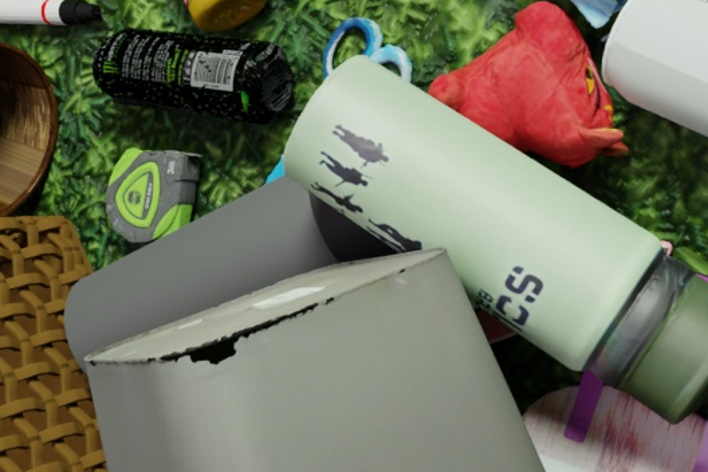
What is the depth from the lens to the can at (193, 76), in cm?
80.0
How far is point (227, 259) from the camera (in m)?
0.71
